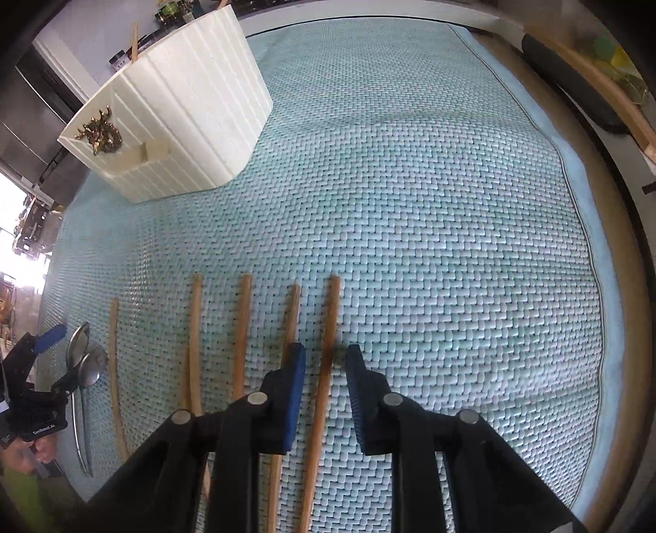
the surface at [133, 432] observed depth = 13cm
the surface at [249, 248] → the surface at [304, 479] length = 14cm
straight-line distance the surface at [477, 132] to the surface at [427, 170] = 7cm
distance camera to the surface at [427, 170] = 15cm
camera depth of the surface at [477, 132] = 15cm
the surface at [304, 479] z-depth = 11cm
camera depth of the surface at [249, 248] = 16cm
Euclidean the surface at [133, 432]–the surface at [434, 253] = 25cm
